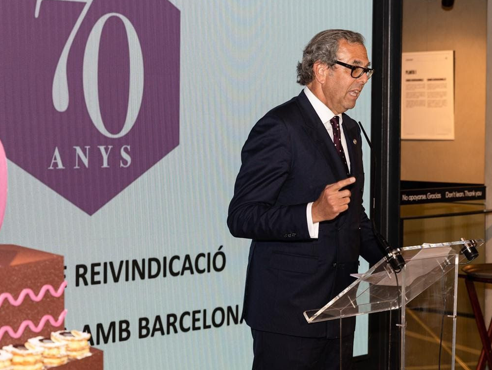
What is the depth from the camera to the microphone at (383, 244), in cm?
219.1
